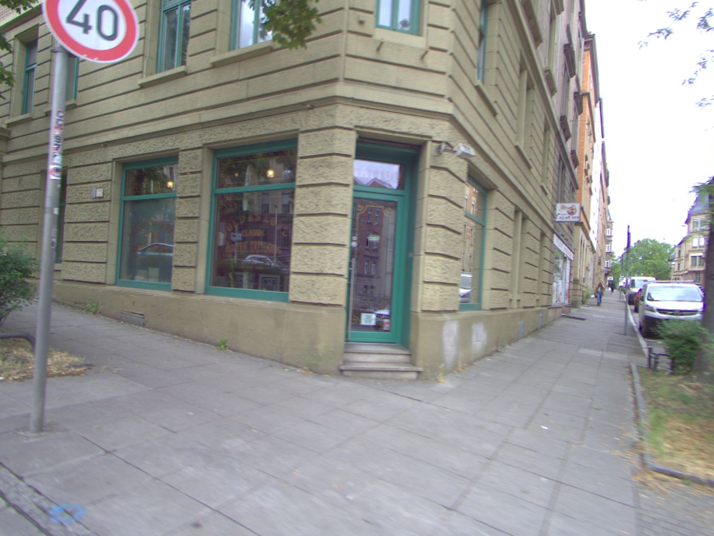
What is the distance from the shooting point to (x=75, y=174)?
8.94m

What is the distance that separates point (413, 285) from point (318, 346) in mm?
1611

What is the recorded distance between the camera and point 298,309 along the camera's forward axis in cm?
588

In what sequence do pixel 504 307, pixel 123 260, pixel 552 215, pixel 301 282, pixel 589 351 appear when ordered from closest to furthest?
pixel 301 282 < pixel 123 260 < pixel 504 307 < pixel 589 351 < pixel 552 215

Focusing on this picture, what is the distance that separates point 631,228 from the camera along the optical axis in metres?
15.6

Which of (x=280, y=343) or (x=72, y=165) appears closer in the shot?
(x=280, y=343)

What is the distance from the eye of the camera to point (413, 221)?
6.50m

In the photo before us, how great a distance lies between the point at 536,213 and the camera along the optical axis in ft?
41.2

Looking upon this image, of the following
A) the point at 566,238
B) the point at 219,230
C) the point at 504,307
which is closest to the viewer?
the point at 219,230

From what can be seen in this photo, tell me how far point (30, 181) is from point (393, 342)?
30.0 ft

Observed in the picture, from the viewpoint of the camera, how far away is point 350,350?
5.93 m

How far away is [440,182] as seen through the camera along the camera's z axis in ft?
20.0

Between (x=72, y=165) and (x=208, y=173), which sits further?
(x=72, y=165)

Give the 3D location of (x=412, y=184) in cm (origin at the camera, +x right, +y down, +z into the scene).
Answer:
(83, -120, 662)

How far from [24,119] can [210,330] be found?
7.83m

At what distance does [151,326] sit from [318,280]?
11.4 ft

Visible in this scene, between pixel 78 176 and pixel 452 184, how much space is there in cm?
748

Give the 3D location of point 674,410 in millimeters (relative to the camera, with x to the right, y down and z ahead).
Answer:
(4001, 1727, 5573)

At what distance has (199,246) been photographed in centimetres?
702

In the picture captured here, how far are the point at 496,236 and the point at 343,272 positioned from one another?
4128 millimetres

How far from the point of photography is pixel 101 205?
8427 mm

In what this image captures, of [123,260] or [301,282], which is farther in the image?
[123,260]

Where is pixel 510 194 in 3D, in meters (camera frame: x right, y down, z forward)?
(3.28, -1.49, 9.53)
